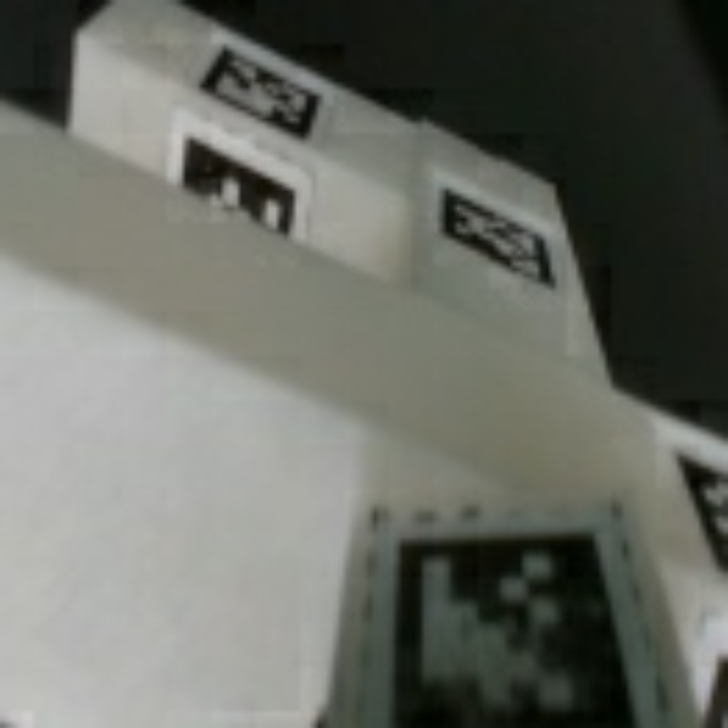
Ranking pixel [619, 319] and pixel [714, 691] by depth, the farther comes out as pixel [619, 319].
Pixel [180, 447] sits 0.098 metres from the camera.
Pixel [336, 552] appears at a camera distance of 0.098 metres.
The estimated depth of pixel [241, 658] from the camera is 0.101 metres.
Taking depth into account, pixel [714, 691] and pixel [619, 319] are 0.099 metres apart.
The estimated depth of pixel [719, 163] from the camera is 0.175 metres.
